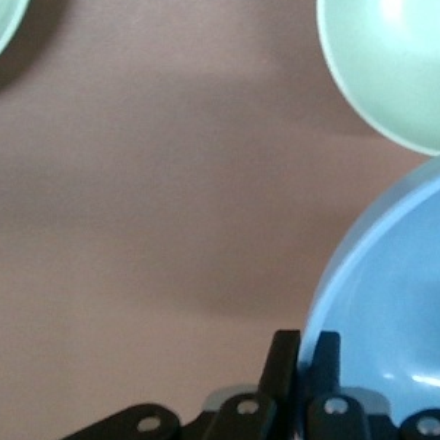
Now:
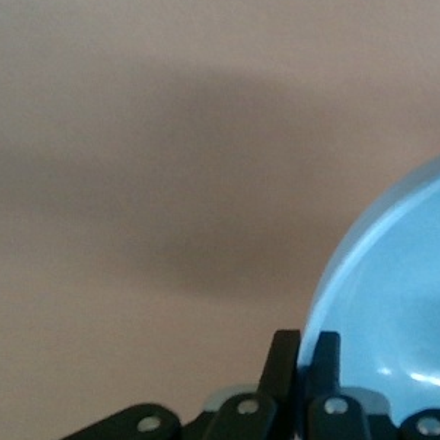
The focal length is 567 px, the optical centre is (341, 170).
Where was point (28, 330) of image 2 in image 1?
out of view
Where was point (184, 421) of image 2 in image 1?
on the gripper
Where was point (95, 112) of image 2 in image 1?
hidden
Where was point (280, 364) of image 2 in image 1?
on the gripper
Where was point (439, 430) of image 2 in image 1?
on the gripper
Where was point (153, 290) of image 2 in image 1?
out of view
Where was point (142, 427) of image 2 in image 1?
on the gripper
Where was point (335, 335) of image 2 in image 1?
on the gripper
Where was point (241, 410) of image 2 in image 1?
on the gripper
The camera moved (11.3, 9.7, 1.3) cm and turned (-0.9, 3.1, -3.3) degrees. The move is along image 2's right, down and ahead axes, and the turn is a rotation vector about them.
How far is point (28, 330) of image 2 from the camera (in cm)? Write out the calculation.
Same point in image 1: out of view, so can't triangulate
Estimated depth ≈ 35.4 cm
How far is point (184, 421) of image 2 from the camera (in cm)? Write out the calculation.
Same point in image 1: it moves with the camera, so can't triangulate
Estimated depth ≈ 38.1 cm
